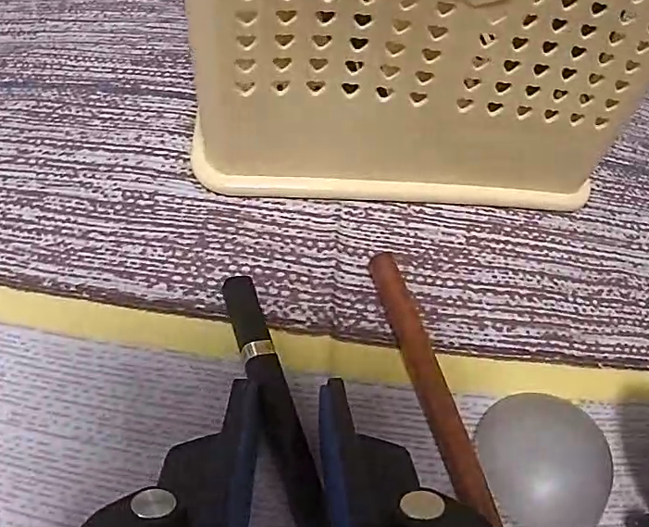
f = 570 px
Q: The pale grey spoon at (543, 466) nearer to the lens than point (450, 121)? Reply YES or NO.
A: YES
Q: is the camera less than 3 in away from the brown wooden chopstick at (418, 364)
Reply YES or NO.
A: NO
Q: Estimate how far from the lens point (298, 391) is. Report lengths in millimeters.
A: Approx. 132 mm
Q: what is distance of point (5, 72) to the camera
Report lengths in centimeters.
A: Approx. 19 cm
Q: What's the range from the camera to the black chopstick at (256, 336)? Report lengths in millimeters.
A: Approx. 134 mm
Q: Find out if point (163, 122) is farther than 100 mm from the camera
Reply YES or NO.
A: YES
